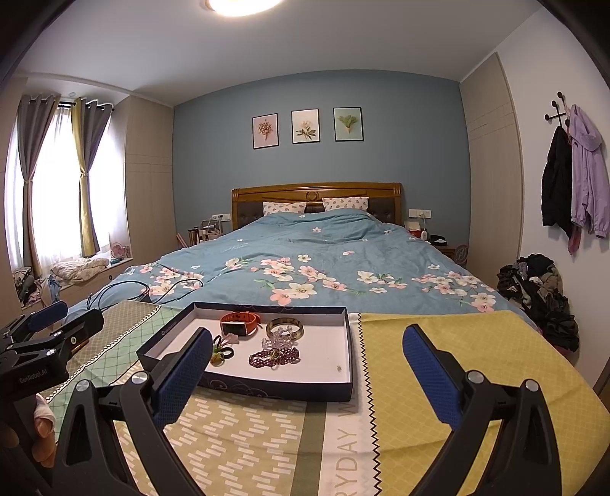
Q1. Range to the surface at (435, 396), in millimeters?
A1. Roughly 70mm.

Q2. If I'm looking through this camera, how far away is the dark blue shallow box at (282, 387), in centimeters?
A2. Roughly 23.3cm.

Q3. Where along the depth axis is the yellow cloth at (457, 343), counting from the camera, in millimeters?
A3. Roughly 305mm.

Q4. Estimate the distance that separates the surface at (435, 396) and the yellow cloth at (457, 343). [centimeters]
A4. Roughly 31.4cm.

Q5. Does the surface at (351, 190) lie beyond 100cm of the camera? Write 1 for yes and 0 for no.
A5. 1

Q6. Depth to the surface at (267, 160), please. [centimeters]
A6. Roughly 237.7cm.

